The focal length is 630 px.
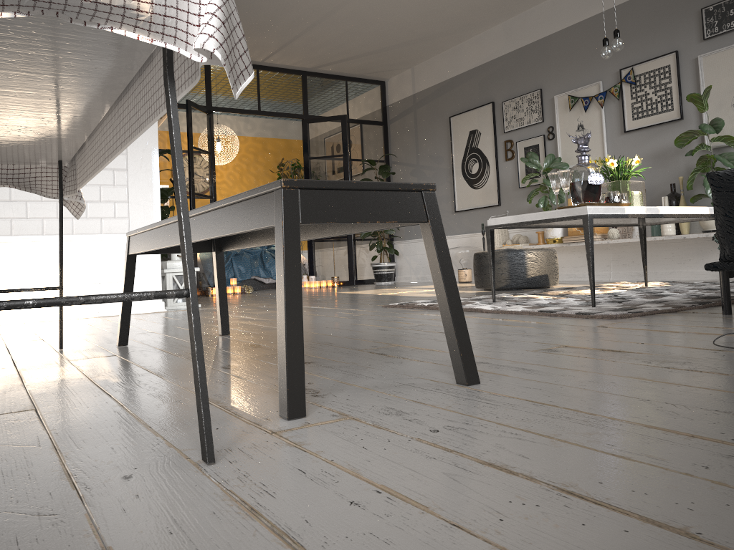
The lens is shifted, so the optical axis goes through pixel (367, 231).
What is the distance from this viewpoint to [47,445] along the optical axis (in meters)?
1.07

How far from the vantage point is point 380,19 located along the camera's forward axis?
23.2 ft

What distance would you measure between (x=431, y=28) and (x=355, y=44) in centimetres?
99

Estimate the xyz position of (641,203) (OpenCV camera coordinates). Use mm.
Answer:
(1592, -163, 3683)

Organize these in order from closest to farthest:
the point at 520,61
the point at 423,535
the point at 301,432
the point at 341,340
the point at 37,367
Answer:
the point at 423,535, the point at 301,432, the point at 37,367, the point at 341,340, the point at 520,61

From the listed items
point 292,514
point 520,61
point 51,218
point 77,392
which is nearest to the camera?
point 292,514

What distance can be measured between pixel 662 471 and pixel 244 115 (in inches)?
424

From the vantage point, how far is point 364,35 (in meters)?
7.53

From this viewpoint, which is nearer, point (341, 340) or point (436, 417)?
point (436, 417)

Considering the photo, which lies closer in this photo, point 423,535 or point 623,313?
point 423,535

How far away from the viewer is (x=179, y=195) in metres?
1.01

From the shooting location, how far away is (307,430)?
1088 mm

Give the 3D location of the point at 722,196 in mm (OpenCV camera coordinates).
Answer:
(1396, -138, 2487)

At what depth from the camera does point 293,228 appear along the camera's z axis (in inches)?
49.3

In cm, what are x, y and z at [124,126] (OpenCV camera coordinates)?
(-63, -27, 165)

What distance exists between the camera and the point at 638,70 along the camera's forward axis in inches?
230

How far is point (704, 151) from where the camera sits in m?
5.35

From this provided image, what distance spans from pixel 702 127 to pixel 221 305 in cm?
410

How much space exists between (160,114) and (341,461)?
2.68 ft

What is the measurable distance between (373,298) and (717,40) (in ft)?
11.6

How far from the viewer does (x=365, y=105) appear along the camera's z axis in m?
9.26

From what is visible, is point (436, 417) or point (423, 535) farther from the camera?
point (436, 417)

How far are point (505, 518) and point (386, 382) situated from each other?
2.65ft
